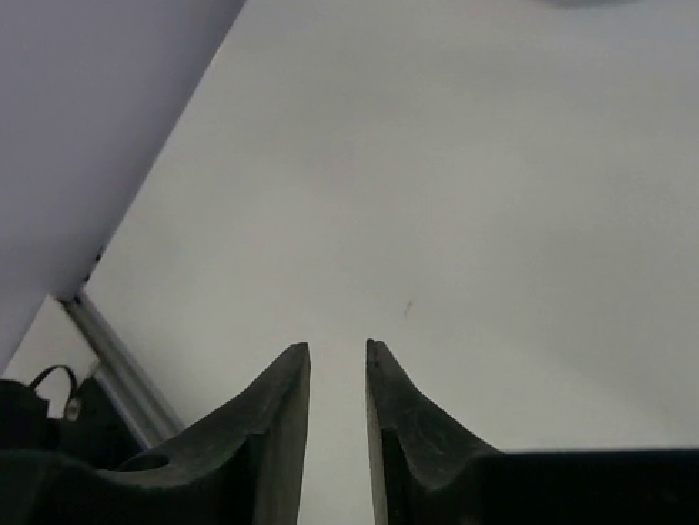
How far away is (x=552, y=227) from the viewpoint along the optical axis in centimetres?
33.5

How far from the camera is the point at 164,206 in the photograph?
0.621 metres

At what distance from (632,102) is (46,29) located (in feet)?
1.944

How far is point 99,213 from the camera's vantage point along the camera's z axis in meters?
0.722

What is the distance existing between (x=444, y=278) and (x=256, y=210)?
21.7cm

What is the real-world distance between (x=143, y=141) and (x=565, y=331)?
1.953 ft

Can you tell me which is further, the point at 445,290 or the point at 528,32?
the point at 528,32

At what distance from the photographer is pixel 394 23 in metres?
0.490

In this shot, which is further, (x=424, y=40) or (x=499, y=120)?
(x=424, y=40)

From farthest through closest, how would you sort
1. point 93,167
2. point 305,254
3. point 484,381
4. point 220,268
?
point 93,167, point 220,268, point 305,254, point 484,381

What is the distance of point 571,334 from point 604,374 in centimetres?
2.8

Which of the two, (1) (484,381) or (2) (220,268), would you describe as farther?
(2) (220,268)

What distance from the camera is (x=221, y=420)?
9.2cm

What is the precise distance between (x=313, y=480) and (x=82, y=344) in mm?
364

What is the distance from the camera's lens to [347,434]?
0.372m

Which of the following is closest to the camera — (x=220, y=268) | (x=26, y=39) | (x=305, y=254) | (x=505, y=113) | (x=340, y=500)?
(x=340, y=500)

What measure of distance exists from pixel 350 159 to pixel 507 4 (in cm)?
16.3

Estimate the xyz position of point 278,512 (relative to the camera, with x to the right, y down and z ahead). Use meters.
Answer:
(-0.014, 0.050, 0.110)

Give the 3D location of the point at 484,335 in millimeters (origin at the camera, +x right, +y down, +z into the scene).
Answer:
(81, 44, 337)

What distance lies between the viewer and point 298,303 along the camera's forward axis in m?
0.443

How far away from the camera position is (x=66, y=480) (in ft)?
0.127

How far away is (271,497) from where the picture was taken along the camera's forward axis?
102 millimetres

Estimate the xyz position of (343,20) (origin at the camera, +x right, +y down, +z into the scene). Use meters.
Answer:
(-0.006, -0.227, 0.537)
